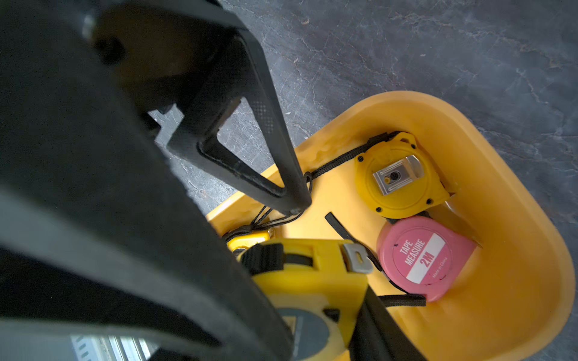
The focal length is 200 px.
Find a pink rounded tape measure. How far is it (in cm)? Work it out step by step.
Location: (424, 253)
Endpoints: (402, 288), (437, 222)
Size in the image = sqrt((437 - 402)^2 + (288 - 222)^2) = 75 px
Physical size ≈ 5.7 cm
Depth = focal length * physical size / size in the image = 200 * 5.7 / 75 = 15.2 cm
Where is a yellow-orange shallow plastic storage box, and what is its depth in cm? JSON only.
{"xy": [502, 311], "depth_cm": 12.8}
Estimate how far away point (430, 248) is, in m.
0.159
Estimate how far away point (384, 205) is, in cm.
16.4
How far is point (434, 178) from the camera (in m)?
0.157
